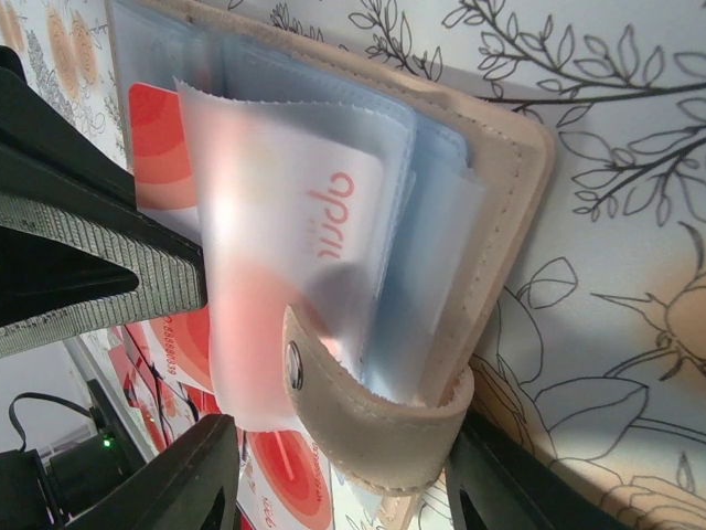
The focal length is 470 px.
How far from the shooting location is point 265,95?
0.107 meters

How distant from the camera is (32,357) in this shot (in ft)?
2.258

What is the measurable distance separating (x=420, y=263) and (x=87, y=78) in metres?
0.207

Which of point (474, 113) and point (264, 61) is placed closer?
point (474, 113)

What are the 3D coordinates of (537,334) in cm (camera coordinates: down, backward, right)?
(1.1, -7.6, 2.9)

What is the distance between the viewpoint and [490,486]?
2.78 inches

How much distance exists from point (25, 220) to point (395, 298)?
0.260 feet

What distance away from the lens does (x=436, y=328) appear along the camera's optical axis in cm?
8.4

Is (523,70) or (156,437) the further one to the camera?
(156,437)

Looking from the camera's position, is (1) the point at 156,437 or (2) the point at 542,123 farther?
(1) the point at 156,437

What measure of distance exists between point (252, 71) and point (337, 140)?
4.1cm

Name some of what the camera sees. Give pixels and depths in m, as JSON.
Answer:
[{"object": "metal snap", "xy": [293, 364], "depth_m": 0.092}]

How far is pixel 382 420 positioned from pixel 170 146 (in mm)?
67

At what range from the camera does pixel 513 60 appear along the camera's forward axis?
66 mm

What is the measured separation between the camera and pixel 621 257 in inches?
2.48

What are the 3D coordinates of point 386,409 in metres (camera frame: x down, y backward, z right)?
(0.023, -0.077, 0.005)

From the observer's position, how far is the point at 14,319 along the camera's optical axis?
0.112 meters

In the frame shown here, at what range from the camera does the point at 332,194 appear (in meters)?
0.086
